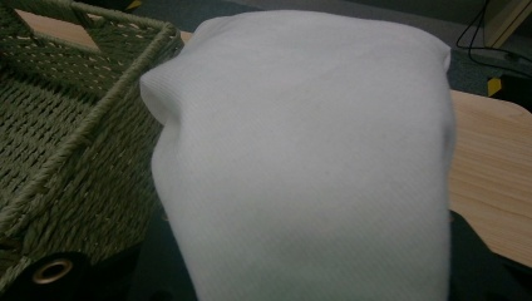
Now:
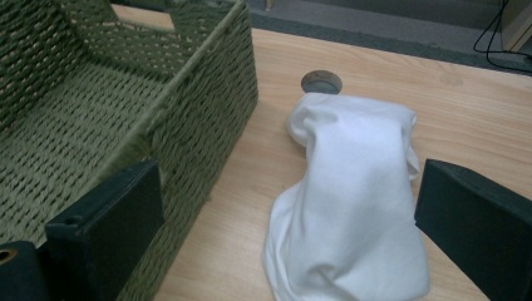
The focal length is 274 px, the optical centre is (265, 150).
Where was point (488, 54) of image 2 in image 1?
[470, 50]
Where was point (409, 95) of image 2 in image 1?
hidden
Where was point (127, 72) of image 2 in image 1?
[58, 92]
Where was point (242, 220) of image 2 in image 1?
hidden
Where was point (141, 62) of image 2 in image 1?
[73, 81]
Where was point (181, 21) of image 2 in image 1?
[105, 44]
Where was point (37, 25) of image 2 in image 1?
out of view
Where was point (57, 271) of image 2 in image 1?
on the gripper
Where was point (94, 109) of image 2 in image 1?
[13, 142]
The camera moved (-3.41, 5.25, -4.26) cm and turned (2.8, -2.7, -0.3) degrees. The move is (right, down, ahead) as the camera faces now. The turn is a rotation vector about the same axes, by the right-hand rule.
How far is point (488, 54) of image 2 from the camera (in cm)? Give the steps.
Match in image 1: (470, 50)
Lens distortion: small
Corrected for the turn = (470, 50) rotated by (-2.8, 2.7, 0.3) degrees = (488, 63)
Parallax in y = 63 - 54 = 9 px, too small to triangulate
Depth ≈ 121.7 cm
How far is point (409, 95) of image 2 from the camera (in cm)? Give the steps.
Match in image 1: hidden, so can't triangulate
Depth ≈ 31.6 cm
